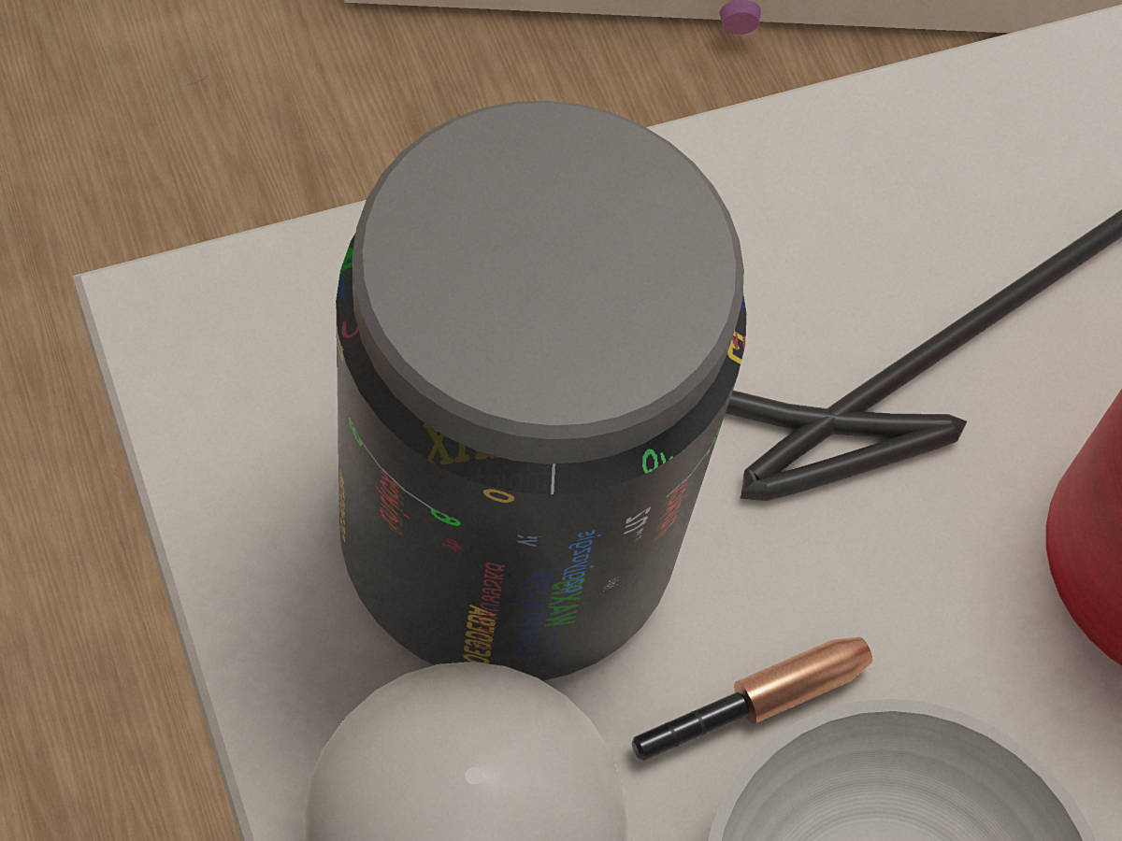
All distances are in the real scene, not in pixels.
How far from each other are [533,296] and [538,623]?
97 millimetres

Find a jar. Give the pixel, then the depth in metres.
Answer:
(530, 382), 0.424 metres

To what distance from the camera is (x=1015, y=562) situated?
56.6 centimetres

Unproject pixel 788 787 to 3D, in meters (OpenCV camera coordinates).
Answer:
(0.054, 0.087, 0.518)

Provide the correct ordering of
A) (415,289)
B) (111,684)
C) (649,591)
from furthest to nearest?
(111,684), (649,591), (415,289)

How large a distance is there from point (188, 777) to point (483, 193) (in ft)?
2.82

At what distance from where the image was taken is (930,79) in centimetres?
63.3

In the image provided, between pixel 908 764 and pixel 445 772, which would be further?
pixel 908 764

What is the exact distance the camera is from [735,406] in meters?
0.57

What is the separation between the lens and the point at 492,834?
451 millimetres

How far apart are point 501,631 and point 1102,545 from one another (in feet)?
0.49

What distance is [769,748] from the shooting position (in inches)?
19.94

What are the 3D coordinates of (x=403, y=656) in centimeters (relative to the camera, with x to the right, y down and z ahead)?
(-3.9, 5.8, 54.0)

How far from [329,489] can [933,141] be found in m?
0.20

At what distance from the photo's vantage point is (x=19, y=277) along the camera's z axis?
54.19 inches

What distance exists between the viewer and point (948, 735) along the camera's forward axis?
0.52 metres

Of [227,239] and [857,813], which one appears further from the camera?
[227,239]

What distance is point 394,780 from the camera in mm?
456
